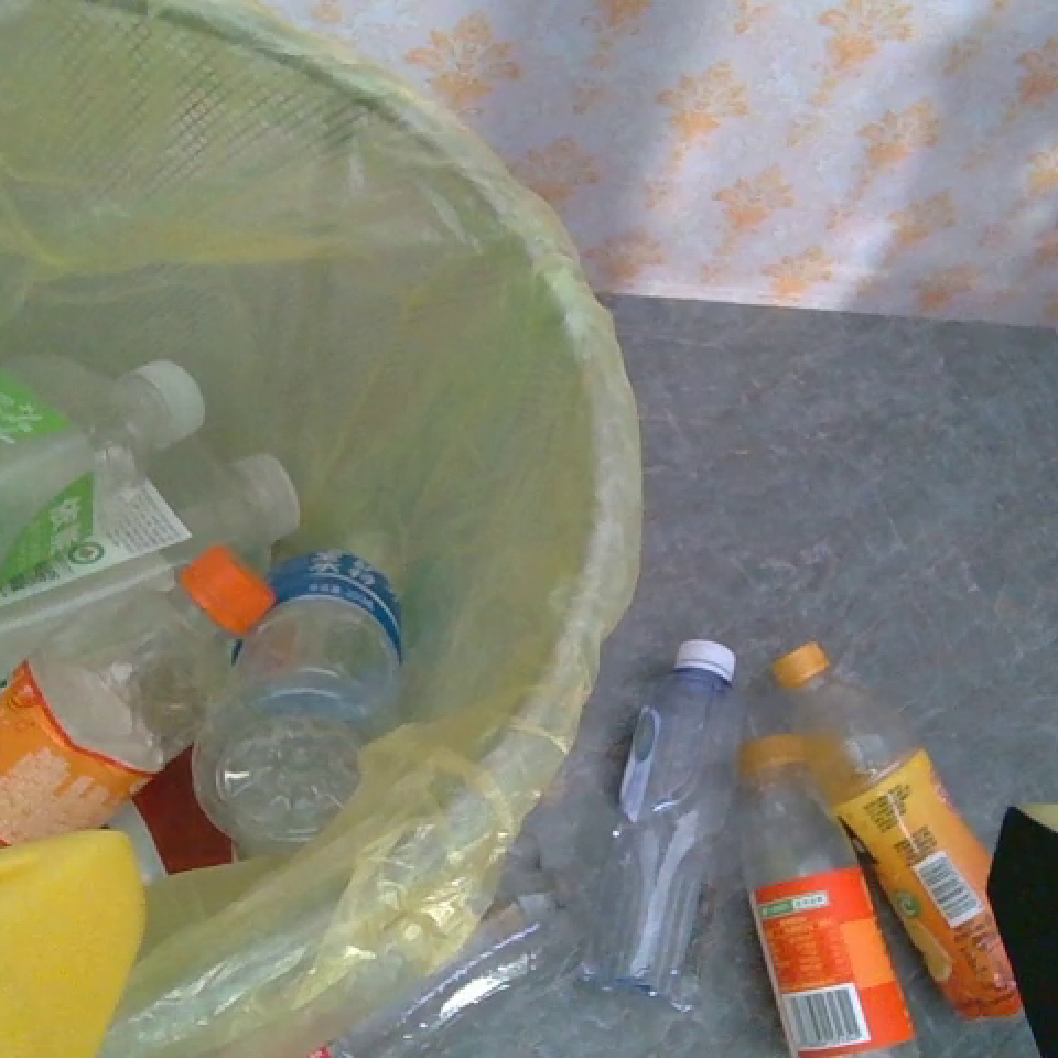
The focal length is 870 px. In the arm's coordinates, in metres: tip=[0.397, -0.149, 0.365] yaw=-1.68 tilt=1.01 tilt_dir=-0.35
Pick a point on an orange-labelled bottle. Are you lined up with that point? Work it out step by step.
Orange-labelled bottle: pixel (873, 772)
Spot straight below the gripper: (422, 916)
Offset right in the picture ≈ 0.277 m
Offset up in the picture ≈ 0.097 m
Picture right, in the arm's axes = (cos(yaw), sin(yaw)) = (cos(-1.68), sin(-1.68)) = (-0.109, -0.994)
Picture up, in the arm's axes = (-sin(yaw), cos(yaw)) = (0.994, -0.109)
Move = offset right × picture right + offset up × picture up = 0.277 × (-0.109, -0.994) + 0.097 × (0.994, -0.109) = (0.066, -0.286) m
New position = tip + move = (0.397, -0.149) + (0.066, -0.286) = (0.463, -0.435) m
Distance to move = √(0.066² + (-0.286)²) = 0.294 m
Lined up (within 0.02 m)? 0.294 ≥ 0.02, so no
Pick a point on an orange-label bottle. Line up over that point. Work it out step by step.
Orange-label bottle: pixel (823, 948)
Spot straight below the gripper: (422, 916)
Offset right in the picture ≈ 0.233 m
Offset up in the picture ≈ 0.011 m, ignoring height (the point only appears below the landing spot because of the viewpoint)
Picture right, in the arm's axes = (cos(yaw), sin(yaw)) = (cos(-1.68), sin(-1.68)) = (-0.109, -0.994)
Picture up, in the arm's axes = (-sin(yaw), cos(yaw)) = (0.994, -0.109)
Move = offset right × picture right + offset up × picture up = 0.233 × (-0.109, -0.994) + 0.011 × (0.994, -0.109) = (-0.014, -0.233) m
New position = tip + move = (0.397, -0.149) + (-0.014, -0.233) = (0.383, -0.382) m
Distance to move = √((-0.014)² + (-0.233)²) = 0.233 m
Lined up already (within 0.02 m)? 0.233 ≥ 0.02, so no
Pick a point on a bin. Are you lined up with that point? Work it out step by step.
Bin: pixel (113, 186)
Spot straight below the gripper: (422, 916)
Offset right in the picture ≈ -0.105 m
Offset up in the picture ≈ 0.216 m
Picture right, in the arm's axes = (cos(yaw), sin(yaw)) = (cos(-1.68), sin(-1.68)) = (-0.109, -0.994)
Picture up, in the arm's axes = (-sin(yaw), cos(yaw)) = (0.994, -0.109)
Move = offset right × picture right + offset up × picture up = -0.105 × (-0.109, -0.994) + 0.216 × (0.994, -0.109) = (0.226, 0.081) m
New position = tip + move = (0.397, -0.149) + (0.226, 0.081) = (0.623, -0.068) m
Distance to move = √(0.226² + 0.081²) = 0.240 m
Lined up (within 0.02 m)? 0.240 ≥ 0.02, so no
